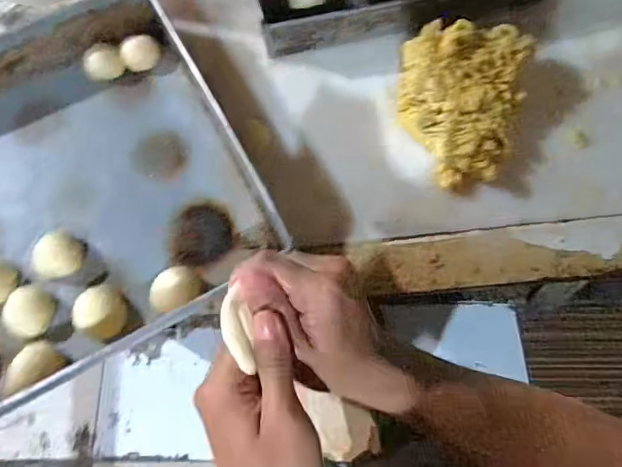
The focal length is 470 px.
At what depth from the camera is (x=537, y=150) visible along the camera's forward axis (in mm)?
614

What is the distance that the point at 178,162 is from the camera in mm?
580

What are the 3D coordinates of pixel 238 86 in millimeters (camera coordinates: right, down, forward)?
(-98, -197, 602)

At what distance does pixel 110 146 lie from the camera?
0.573 meters

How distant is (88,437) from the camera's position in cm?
134.8

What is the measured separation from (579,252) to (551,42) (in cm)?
29.5

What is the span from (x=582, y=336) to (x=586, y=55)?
4.034 feet

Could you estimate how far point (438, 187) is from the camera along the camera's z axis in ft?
1.883

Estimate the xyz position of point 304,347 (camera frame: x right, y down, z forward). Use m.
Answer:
(-0.006, 0.069, 0.303)

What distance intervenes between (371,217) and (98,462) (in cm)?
118.5

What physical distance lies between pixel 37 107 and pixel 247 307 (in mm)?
539

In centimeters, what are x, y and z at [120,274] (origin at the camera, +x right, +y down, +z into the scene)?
(-22.5, 4.6, 54.5)

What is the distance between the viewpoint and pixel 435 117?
566 mm

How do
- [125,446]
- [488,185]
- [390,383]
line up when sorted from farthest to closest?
[125,446] > [488,185] > [390,383]

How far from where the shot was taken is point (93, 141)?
0.571 metres

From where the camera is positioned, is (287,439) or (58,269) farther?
(58,269)

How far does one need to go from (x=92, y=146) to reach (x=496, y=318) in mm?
1230

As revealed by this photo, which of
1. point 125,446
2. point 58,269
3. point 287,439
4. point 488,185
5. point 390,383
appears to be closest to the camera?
point 287,439

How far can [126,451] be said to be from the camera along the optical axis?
135.3 cm

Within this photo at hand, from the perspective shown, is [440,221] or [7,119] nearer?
[440,221]

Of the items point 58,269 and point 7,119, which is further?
point 7,119

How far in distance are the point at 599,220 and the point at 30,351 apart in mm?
648

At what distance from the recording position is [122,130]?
57.7 cm
